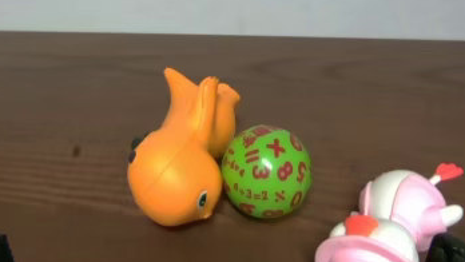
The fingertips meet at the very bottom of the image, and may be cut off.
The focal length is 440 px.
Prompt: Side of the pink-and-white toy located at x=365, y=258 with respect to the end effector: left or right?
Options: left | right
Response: right

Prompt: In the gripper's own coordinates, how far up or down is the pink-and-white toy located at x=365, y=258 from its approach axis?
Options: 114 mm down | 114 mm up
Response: 114 mm down

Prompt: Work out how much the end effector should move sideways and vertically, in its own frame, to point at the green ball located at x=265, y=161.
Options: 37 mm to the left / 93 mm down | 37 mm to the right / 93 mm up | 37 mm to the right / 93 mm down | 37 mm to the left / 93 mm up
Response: 37 mm to the right / 93 mm down

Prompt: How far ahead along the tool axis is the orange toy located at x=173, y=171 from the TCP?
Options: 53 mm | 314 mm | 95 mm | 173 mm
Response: 173 mm

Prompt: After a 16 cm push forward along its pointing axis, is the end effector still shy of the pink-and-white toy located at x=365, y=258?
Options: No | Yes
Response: No

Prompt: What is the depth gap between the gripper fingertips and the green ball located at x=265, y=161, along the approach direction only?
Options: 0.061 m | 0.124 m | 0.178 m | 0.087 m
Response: 0.178 m

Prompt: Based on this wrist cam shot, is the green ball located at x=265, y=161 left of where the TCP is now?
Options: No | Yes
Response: No

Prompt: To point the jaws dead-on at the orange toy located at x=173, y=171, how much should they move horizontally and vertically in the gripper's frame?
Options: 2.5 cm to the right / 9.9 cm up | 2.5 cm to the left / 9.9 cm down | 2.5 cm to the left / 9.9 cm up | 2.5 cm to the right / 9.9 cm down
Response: 2.5 cm to the left / 9.9 cm down

